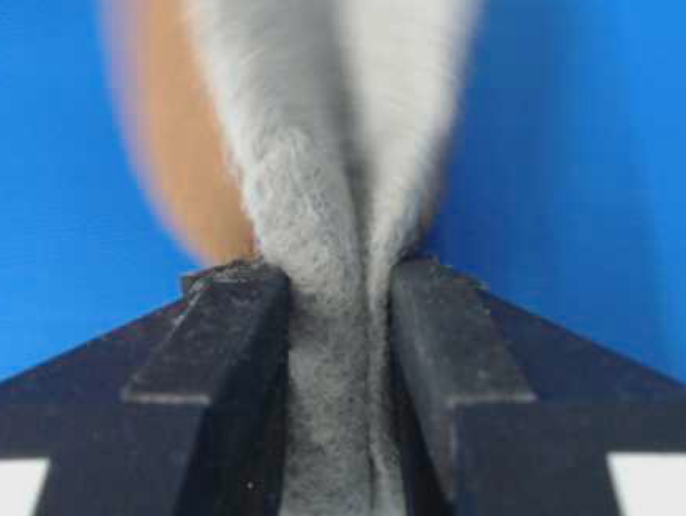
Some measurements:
What's the distance from my viewpoint to the sponge seen at 317,41? Tell me briefly.

Around 6.1 inches.

What's the distance from my viewpoint to point 330,343? Tell me briefly.

Around 5.8 inches.

What's the distance from my viewpoint to point 464,128? Tell me briefly.

Around 6.6 inches.

What's the distance from my viewpoint to point 546,43? Tell me briefly.

Around 6.6 inches.

What's the distance from my viewpoint to point 338,79? Tell me briefly.

Around 6.1 inches.

